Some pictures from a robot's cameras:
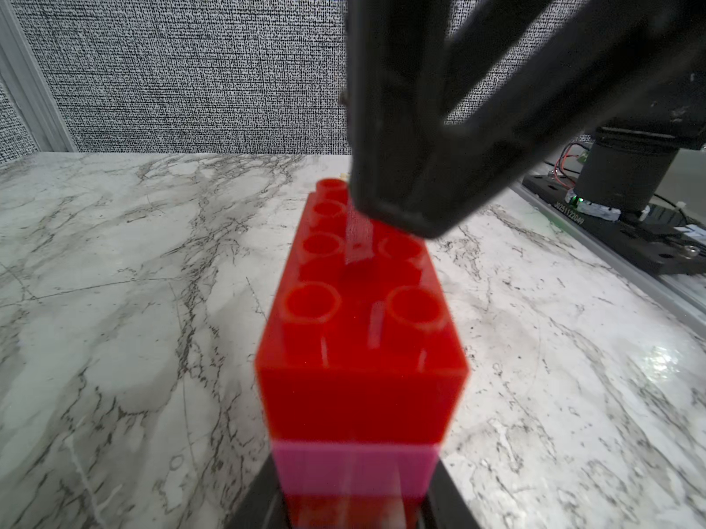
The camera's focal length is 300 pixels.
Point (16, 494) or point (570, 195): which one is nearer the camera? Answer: It's point (16, 494).
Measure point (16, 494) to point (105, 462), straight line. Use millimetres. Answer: I'd say 25 millimeters.
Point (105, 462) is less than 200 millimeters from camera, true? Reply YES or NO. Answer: YES.
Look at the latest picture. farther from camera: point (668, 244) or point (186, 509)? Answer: Point (668, 244), by depth.
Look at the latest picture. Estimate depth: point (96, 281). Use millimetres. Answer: That's 179 millimeters.
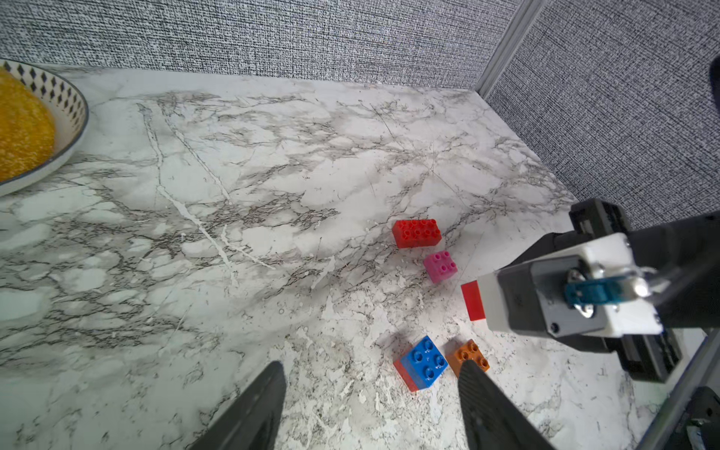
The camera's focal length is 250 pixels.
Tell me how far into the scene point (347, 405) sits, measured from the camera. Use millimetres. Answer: It's 228 millimeters away.
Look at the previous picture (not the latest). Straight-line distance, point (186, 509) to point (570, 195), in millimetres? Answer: roughly 401 millimeters
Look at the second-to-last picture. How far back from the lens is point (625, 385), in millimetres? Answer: 144 millimeters or so.
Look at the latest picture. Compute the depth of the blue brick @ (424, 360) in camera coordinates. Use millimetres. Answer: Estimated at 233 millimeters.
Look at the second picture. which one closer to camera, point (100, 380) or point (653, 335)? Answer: Going with point (653, 335).
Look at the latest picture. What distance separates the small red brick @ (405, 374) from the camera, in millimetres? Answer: That's 243 millimeters.
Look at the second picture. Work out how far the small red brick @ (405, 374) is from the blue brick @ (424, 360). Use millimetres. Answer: My estimate is 25 millimeters.
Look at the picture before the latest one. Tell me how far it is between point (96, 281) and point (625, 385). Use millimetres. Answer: 295 millimeters
